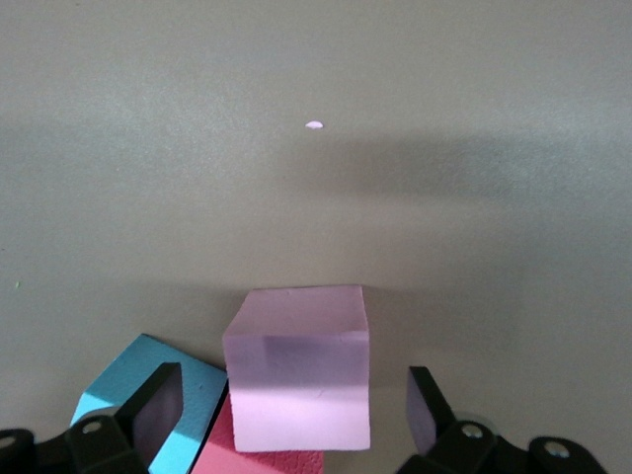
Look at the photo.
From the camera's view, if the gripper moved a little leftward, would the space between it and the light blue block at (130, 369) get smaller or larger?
Smaller.
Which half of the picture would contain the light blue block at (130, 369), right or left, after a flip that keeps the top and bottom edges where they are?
Right.
